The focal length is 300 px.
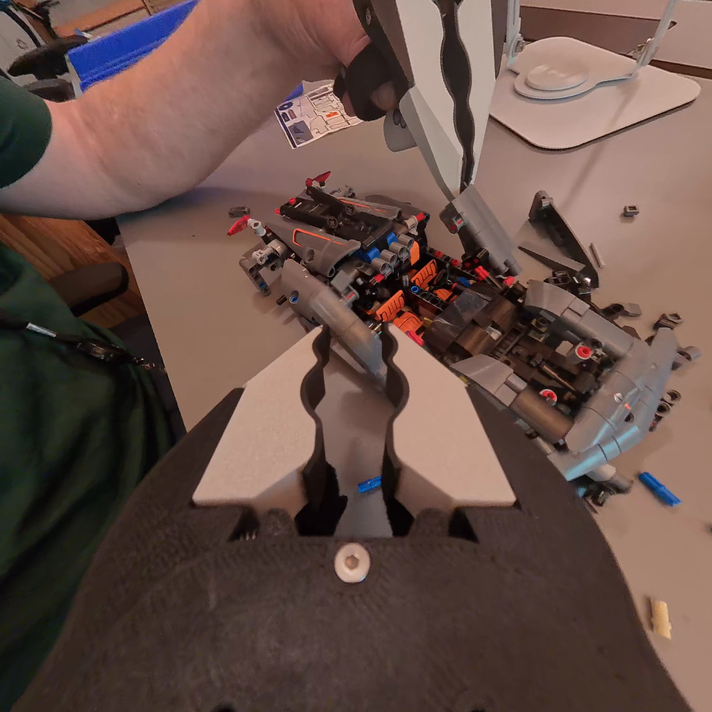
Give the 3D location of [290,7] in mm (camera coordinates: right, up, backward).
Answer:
(-41, 219, -187)

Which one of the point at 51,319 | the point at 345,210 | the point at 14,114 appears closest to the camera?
the point at 345,210

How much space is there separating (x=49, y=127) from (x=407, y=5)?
35.7cm

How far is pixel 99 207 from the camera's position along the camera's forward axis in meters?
0.35

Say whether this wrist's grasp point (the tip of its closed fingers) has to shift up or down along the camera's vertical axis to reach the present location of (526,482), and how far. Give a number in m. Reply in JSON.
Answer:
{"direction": "down", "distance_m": 0.043}

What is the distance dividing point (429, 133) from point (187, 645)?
218 mm

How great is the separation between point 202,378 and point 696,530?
0.976ft

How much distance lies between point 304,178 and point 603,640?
1.320 feet

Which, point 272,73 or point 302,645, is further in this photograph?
point 272,73

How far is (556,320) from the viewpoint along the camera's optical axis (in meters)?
0.15

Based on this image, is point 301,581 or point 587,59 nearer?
point 301,581

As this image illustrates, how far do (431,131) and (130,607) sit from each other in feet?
0.72

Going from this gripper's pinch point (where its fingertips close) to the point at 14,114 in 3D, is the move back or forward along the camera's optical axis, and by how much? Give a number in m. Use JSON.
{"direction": "forward", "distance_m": 0.117}

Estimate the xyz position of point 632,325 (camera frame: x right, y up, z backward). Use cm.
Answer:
(17.5, 2.0, -18.9)

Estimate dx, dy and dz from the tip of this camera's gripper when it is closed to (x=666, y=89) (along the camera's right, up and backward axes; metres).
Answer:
(0.306, 0.248, -0.143)

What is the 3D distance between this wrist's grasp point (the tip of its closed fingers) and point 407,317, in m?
0.06

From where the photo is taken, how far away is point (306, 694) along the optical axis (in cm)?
3.7

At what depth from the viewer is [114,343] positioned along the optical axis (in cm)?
29.1

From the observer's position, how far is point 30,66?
2.918ft

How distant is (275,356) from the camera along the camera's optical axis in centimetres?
23.0

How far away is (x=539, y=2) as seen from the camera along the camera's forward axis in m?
0.47

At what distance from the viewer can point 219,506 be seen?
2.43 inches

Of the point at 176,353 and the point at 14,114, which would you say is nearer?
the point at 176,353

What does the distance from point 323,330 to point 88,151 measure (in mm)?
374

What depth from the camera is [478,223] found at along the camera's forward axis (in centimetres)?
18.6

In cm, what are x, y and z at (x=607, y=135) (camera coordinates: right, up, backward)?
(23.9, 20.9, -28.4)

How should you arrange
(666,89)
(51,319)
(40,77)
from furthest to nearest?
(40,77) → (666,89) → (51,319)
